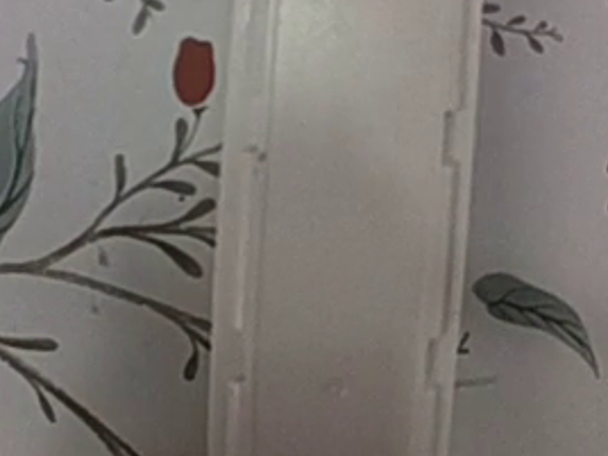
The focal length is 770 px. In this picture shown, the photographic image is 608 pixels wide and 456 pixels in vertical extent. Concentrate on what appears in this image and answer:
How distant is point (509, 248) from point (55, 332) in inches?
2.67

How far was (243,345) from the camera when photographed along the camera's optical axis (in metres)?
0.09

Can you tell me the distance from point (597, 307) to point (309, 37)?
6.3 cm

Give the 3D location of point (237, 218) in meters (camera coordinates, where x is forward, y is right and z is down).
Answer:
(0.086, -0.007, -0.001)

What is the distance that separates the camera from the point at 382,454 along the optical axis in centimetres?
8.9

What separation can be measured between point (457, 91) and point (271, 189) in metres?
0.02

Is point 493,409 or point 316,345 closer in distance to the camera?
point 316,345

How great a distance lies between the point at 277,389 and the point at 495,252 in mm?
42

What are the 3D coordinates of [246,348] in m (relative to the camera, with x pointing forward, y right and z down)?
(0.087, -0.007, 0.014)

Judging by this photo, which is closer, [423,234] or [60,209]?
[423,234]

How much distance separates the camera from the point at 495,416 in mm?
113

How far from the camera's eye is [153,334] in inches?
4.31

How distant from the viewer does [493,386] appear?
0.11 meters

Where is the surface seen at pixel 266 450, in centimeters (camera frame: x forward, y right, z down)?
(8.8, -0.5, 2.6)

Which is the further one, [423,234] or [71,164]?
[71,164]

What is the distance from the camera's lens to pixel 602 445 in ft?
0.38

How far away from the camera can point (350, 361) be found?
88mm

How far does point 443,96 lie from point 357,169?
0.042 feet

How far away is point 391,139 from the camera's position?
0.281ft

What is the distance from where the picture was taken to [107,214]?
0.354 feet
